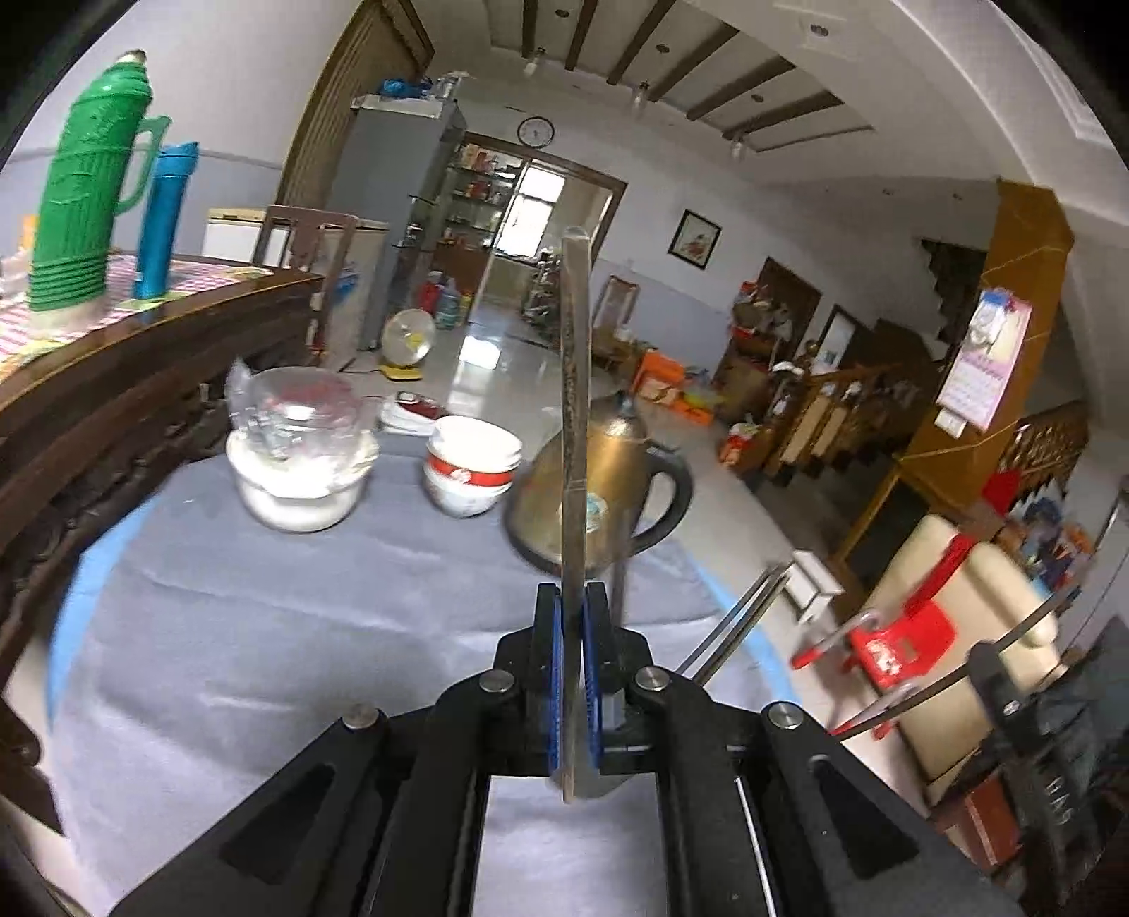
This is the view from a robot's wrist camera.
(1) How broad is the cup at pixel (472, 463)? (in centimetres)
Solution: 11.3 cm, roughly.
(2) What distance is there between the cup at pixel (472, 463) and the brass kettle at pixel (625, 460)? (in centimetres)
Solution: I get 18.4 cm.
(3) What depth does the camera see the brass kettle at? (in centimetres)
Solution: Roughly 50.1 cm from the viewpoint.
